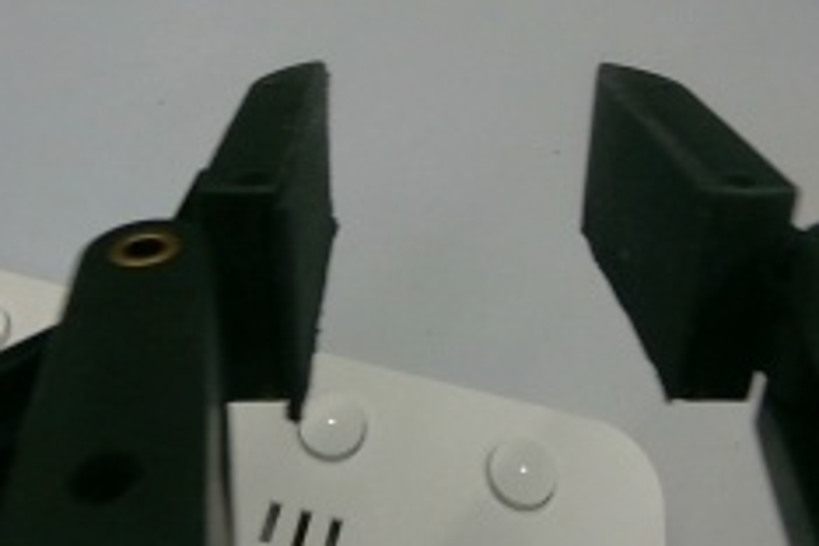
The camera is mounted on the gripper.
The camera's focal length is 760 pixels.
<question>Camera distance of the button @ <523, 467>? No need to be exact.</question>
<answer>0.16 meters</answer>
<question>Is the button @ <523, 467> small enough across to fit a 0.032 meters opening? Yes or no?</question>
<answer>yes</answer>
